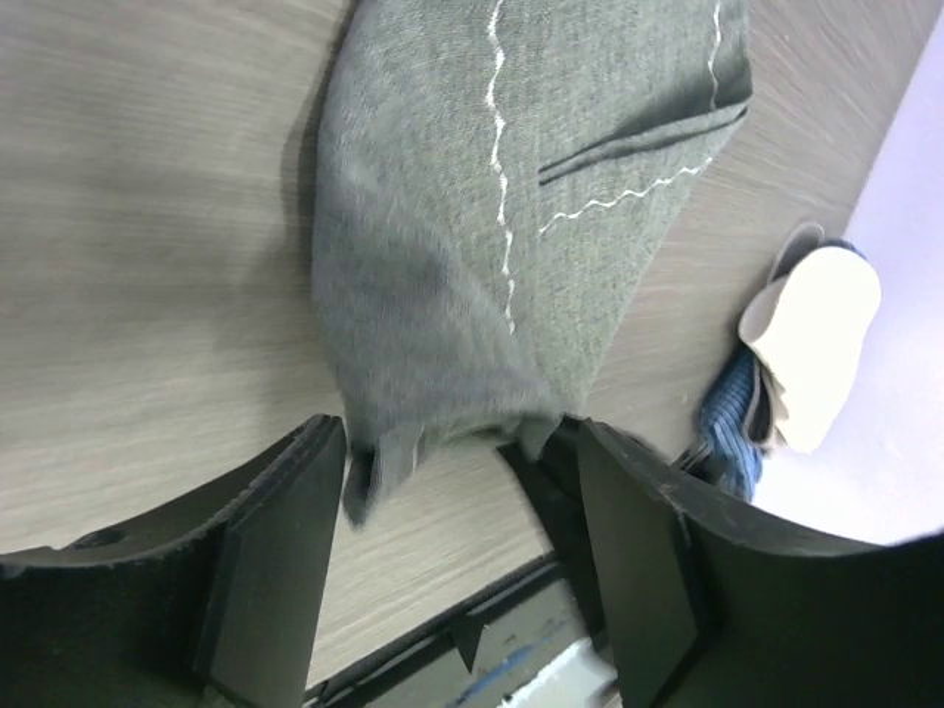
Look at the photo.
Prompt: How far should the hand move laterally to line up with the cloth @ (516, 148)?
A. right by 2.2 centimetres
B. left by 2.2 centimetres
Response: A

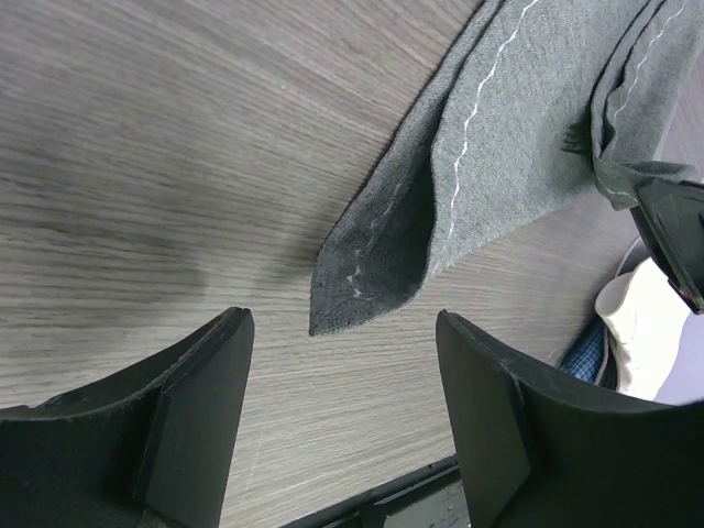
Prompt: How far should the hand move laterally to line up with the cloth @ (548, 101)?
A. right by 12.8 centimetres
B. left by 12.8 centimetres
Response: A

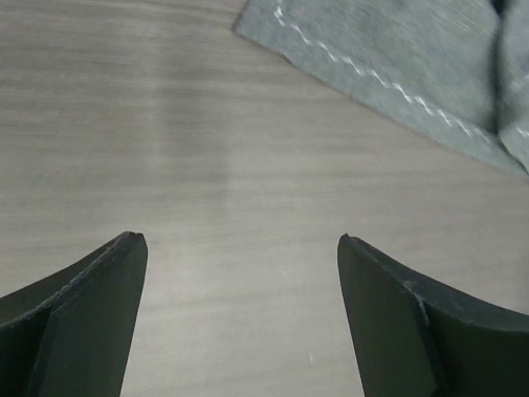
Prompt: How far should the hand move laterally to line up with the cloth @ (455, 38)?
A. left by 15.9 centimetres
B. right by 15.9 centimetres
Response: B

